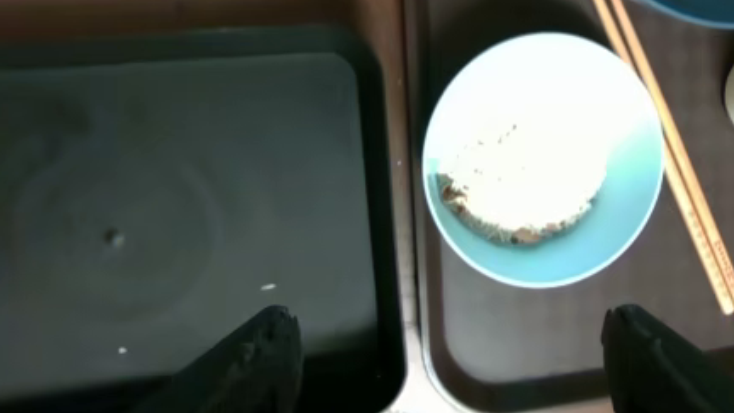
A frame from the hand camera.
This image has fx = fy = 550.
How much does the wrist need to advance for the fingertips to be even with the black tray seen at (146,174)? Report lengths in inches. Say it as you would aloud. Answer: six inches
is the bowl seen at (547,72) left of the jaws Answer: no
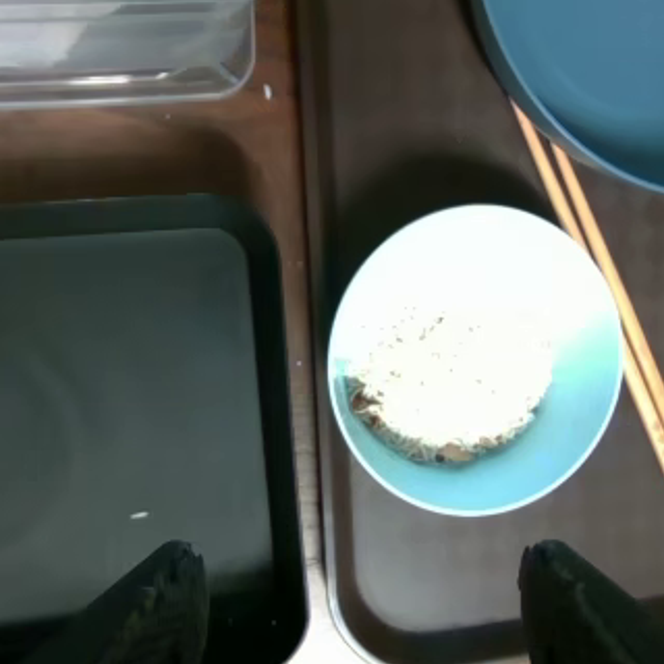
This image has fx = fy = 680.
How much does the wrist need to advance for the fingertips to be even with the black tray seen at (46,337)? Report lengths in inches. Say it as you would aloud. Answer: seven inches
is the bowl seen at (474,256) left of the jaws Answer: no
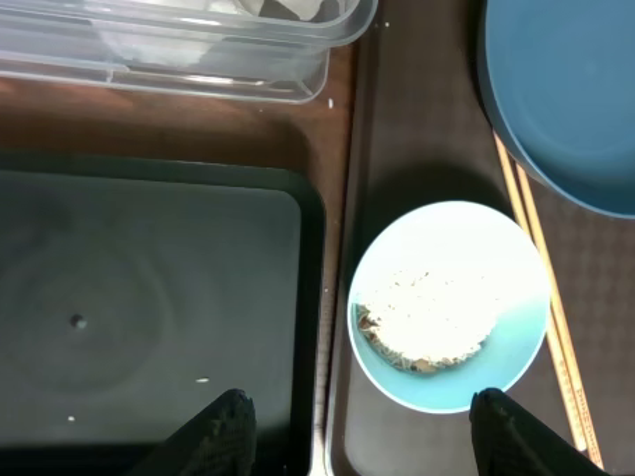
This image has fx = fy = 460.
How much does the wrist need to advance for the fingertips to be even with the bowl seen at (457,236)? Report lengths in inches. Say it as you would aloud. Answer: seven inches
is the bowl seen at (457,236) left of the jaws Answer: no
